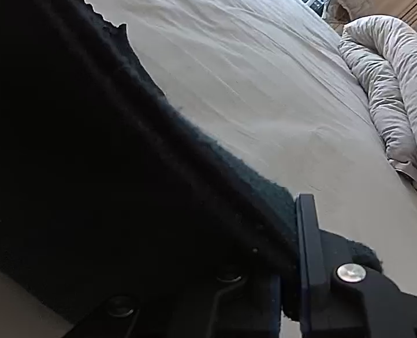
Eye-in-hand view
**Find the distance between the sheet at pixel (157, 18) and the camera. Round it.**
55 centimeters

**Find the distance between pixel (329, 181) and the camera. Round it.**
60 centimeters

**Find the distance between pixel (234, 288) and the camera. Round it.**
8 centimeters

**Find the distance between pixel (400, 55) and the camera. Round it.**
97 centimeters

